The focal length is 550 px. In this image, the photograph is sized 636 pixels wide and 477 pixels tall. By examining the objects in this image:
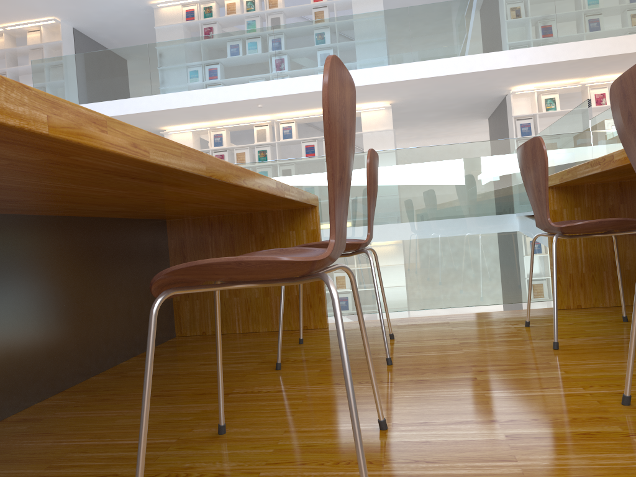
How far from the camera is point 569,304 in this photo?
248cm

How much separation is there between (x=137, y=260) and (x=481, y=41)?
617cm

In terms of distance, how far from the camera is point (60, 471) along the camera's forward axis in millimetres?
1094

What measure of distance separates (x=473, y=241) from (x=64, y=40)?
8952mm

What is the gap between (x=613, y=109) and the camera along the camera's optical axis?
1.16 m

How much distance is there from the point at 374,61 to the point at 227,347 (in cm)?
588

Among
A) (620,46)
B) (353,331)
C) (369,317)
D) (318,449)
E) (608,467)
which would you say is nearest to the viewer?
(608,467)

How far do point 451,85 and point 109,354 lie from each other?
6.65 m

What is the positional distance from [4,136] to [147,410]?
1.52ft

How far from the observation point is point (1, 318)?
4.93ft

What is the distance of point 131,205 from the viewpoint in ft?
5.35

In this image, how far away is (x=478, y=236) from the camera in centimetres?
257

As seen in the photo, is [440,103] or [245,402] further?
[440,103]

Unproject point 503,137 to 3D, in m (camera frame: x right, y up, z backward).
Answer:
(3.02, 1.64, -8.97)

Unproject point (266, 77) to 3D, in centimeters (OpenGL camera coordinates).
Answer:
(-71, 219, -753)

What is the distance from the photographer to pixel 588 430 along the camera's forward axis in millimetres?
1084

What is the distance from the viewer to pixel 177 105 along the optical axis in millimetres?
7617

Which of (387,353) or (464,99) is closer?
(387,353)

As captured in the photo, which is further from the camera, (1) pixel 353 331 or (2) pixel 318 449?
(1) pixel 353 331

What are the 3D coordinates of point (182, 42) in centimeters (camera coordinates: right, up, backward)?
(-189, 274, -770)

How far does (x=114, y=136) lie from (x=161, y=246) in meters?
1.85

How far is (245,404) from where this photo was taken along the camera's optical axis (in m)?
1.44

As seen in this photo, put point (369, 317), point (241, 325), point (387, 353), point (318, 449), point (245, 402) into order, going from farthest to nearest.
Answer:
point (369, 317) → point (241, 325) → point (387, 353) → point (245, 402) → point (318, 449)
